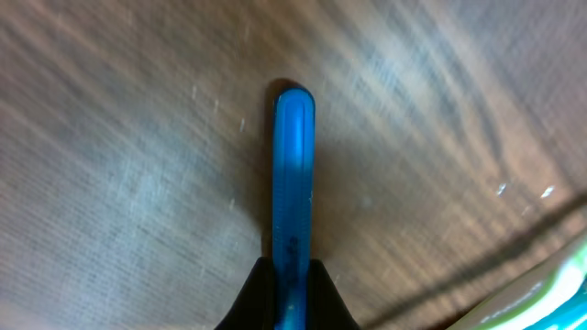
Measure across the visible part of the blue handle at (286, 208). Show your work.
Real span ≈ 1.1 cm
Endpoints: (273, 208), (310, 209)
Span in pixels = √((310 − 273)² + (209 − 208)²) = 37 px
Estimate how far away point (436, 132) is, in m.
0.086
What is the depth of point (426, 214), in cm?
9.7
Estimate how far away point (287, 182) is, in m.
0.081
